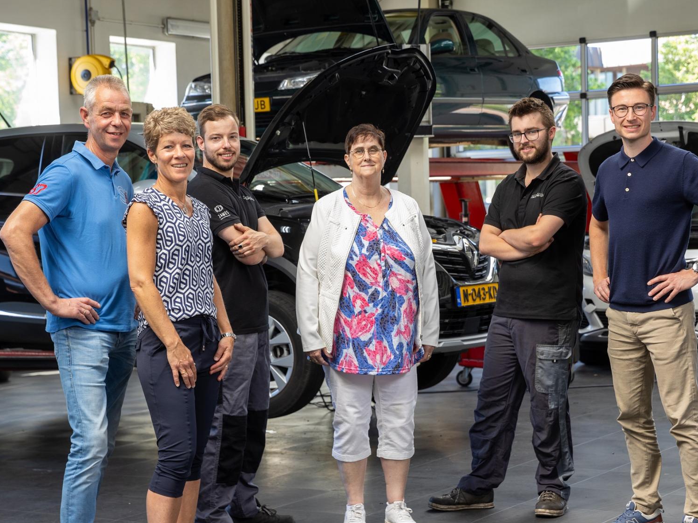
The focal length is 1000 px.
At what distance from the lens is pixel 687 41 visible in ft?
55.3

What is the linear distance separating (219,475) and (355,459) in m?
0.56

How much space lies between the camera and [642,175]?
3792mm

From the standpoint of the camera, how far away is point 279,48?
9133 millimetres

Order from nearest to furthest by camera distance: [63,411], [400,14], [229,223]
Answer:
1. [229,223]
2. [63,411]
3. [400,14]

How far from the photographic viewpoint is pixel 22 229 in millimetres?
3297

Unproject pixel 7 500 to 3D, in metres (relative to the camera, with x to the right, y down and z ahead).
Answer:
(-1.61, 1.13, 4.74)

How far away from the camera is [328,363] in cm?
413

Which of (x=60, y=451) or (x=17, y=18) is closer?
(x=60, y=451)

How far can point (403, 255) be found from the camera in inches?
162

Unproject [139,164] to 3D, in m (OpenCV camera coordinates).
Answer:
(-1.33, -0.62, 6.40)

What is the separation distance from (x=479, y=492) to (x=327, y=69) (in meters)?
2.25

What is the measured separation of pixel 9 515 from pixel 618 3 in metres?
15.2

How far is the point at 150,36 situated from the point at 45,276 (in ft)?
36.9

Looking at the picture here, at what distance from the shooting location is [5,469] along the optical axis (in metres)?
5.43

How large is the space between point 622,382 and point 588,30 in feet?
48.1

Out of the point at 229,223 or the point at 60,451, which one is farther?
the point at 60,451

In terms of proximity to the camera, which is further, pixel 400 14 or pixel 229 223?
pixel 400 14

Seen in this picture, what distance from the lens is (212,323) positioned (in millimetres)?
3388

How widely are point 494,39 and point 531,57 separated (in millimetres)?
606

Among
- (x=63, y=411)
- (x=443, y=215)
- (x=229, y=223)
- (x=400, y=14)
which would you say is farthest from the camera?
(x=443, y=215)

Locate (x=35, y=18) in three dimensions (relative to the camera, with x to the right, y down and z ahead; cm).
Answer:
(-396, -307, 1269)

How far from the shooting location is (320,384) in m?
5.98
